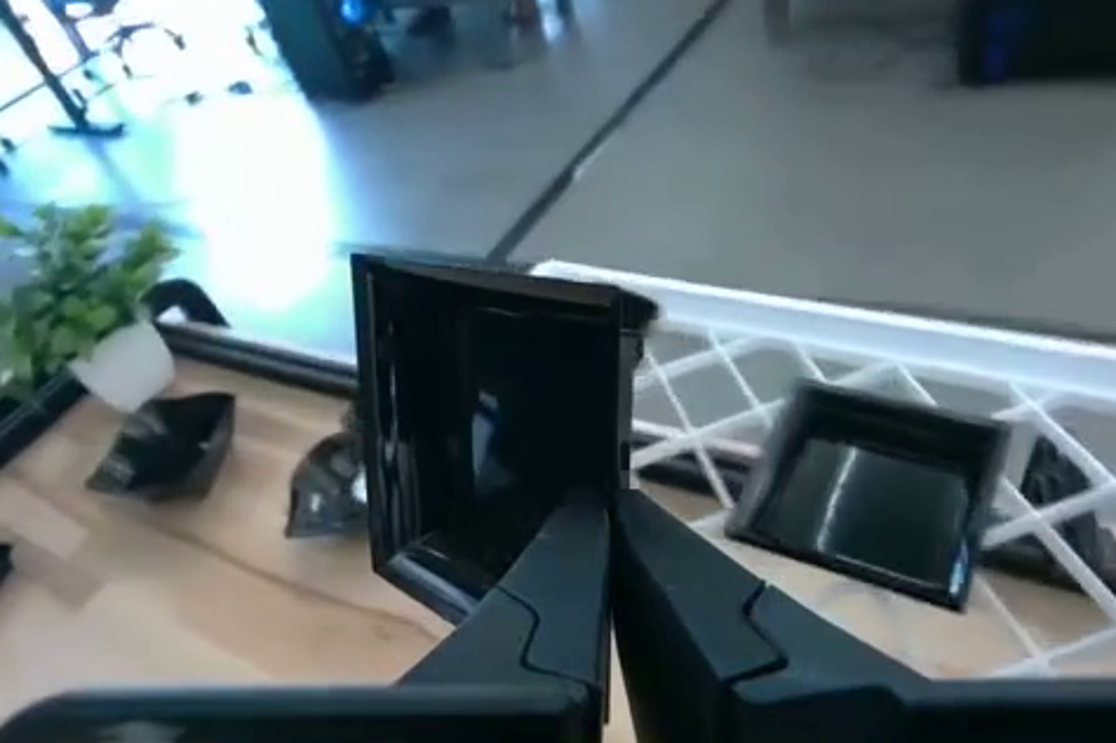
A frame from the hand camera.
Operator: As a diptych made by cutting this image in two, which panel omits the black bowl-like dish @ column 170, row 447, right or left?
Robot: Right.
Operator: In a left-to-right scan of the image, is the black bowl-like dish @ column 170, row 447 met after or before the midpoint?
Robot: Before.
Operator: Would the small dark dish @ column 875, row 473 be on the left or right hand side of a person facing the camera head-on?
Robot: Left.
